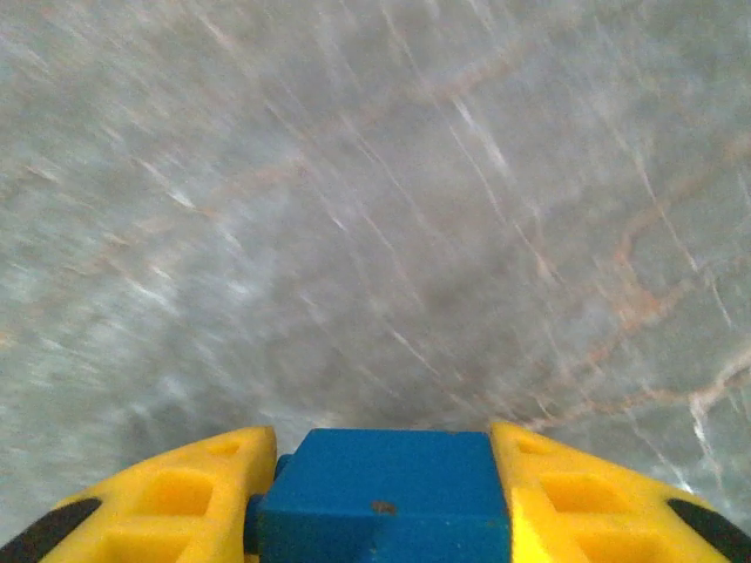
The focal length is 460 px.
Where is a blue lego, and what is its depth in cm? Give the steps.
Location: (360, 495)
Edges: (265, 496), (502, 496)
Span in the image = 502 - 265 = 237 px
True span ≈ 3.8 cm
Depth = focal length * true span / span in the image = 460 * 3.8 / 237 = 7.4 cm
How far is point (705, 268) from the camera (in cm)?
11.0
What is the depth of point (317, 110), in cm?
12.6
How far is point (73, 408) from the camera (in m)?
0.140
